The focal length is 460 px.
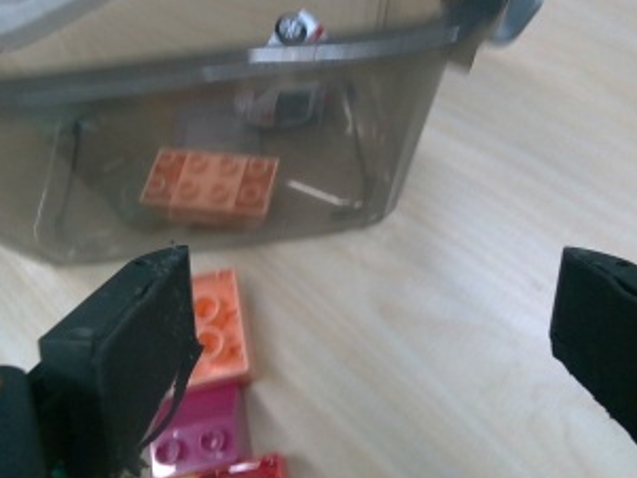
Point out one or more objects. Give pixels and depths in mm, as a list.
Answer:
- orange brick (212, 187): 223 mm

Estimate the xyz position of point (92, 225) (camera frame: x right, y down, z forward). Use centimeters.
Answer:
(-10.8, -0.7, 22.2)

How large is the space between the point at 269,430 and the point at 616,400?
0.15m

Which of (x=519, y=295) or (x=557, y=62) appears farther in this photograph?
(x=557, y=62)

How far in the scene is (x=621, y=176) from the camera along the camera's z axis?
0.797ft

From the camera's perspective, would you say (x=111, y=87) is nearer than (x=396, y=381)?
Yes

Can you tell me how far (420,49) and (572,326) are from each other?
73 mm

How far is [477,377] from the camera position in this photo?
0.20 metres

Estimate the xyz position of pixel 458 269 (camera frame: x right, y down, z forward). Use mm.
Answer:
(69, 15, 225)

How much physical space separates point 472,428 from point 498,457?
0.047 feet

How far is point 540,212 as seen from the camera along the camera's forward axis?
0.24m

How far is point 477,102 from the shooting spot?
0.898 ft

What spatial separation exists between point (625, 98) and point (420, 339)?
0.20 meters

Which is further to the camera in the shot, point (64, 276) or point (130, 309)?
point (64, 276)

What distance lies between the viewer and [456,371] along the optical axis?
202 millimetres

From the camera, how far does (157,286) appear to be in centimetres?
7.8

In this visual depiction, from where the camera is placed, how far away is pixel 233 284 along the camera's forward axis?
0.669 feet

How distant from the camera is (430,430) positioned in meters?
0.19
